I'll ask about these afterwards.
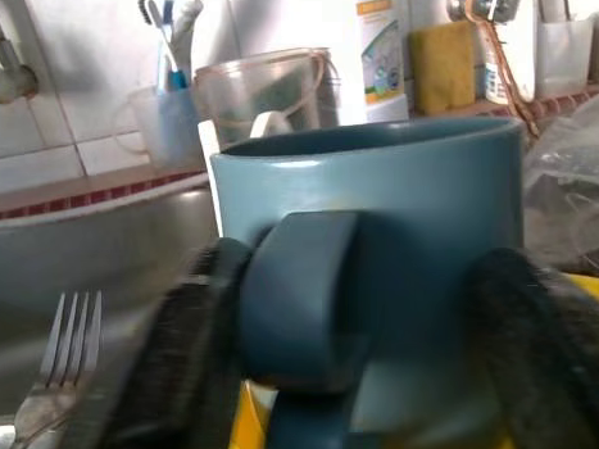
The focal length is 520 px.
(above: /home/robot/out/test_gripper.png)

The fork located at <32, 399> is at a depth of 0.19 m.
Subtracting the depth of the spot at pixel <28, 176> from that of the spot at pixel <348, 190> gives -0.46 m.
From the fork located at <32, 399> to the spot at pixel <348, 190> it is 0.16 m.
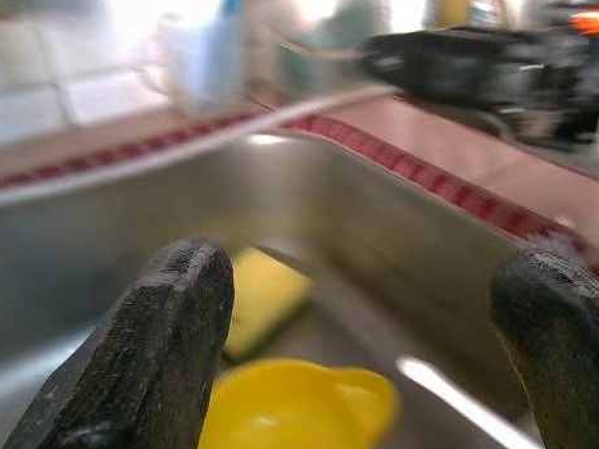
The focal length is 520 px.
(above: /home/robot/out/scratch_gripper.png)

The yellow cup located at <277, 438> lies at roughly 0.32 m from the camera.
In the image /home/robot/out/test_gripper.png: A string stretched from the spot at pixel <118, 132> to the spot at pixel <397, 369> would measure 0.52 m.
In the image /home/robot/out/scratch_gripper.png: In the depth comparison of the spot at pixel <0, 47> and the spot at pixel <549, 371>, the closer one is the spot at pixel <549, 371>.
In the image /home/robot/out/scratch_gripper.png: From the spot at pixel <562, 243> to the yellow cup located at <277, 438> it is 0.20 m.
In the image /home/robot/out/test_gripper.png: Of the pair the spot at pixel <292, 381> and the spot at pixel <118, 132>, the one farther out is the spot at pixel <118, 132>.
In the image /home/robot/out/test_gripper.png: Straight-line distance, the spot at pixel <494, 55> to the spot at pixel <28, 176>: 0.51 m.
